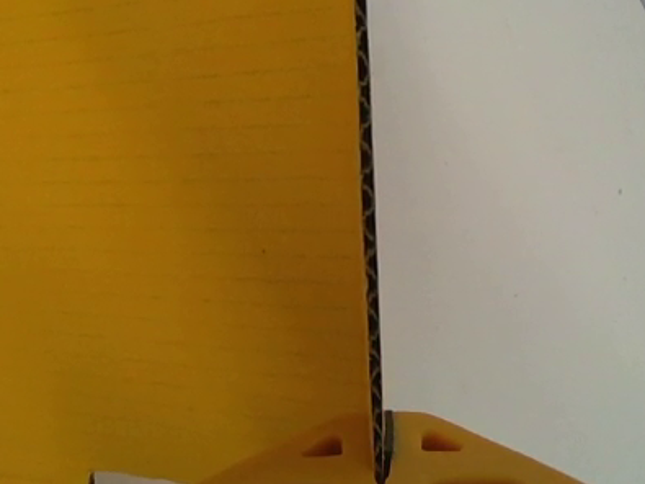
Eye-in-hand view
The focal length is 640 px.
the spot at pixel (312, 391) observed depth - 0.099 m.
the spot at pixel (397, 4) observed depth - 0.255 m.
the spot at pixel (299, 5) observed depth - 0.084 m.
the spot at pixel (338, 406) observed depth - 0.097 m.
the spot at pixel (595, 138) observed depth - 0.318 m.
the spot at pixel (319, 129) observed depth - 0.087 m.
